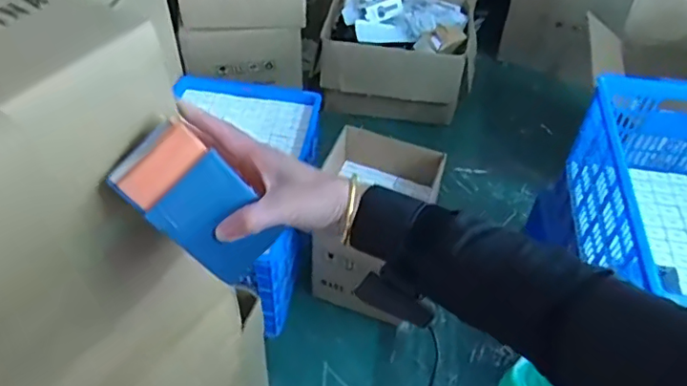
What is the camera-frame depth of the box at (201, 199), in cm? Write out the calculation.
Opposite edges: (137, 145), (259, 256)
Actual size parallel to the image plane ≈ 13.4 cm
Size in pixels = √((259 − 137)² + (256 − 145)²) = 165 px
Focal length ≈ 560 px
Depth = focal length × actual size ÷ size in pixels = 560 × 13.4 ÷ 165 = 45.5 cm
